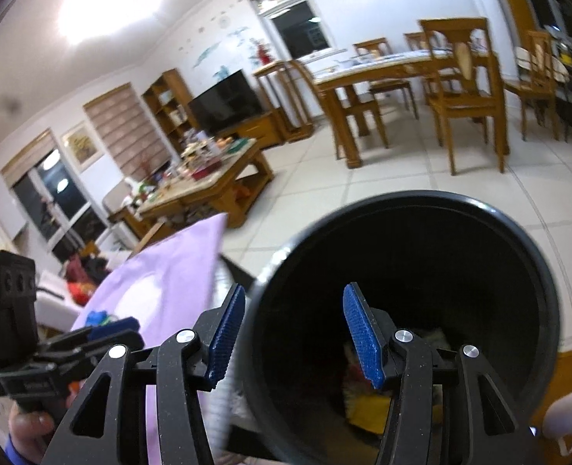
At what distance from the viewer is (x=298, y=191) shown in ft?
6.347

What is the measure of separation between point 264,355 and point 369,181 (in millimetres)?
1618

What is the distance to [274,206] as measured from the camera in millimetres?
1914

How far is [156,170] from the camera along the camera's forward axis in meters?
3.708

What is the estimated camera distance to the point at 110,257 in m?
1.721

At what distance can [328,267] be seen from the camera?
271mm

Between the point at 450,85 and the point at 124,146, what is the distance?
4825 mm

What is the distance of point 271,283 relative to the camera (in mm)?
238

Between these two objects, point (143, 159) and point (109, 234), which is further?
point (143, 159)

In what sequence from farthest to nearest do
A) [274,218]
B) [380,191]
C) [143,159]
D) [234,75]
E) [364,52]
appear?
[143,159]
[234,75]
[364,52]
[274,218]
[380,191]

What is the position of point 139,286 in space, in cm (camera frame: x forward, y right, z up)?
(38.0, -27.2, -9.9)

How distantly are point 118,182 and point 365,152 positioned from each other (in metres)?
3.596

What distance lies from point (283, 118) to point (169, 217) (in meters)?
1.985

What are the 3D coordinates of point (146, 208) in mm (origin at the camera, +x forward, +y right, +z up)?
(2198, -1452, 247)

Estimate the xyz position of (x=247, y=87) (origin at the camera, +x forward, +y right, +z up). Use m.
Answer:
(2.841, -0.542, 1.980)

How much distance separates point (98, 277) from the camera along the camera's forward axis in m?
1.180

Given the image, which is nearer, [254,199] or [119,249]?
[254,199]

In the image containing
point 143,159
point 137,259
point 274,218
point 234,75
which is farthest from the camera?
point 143,159

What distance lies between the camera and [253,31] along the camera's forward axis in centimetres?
250.2

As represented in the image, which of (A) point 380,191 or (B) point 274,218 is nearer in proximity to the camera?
(A) point 380,191

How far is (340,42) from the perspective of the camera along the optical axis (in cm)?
233.7

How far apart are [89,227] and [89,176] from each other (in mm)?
778

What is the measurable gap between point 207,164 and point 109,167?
8.146 ft
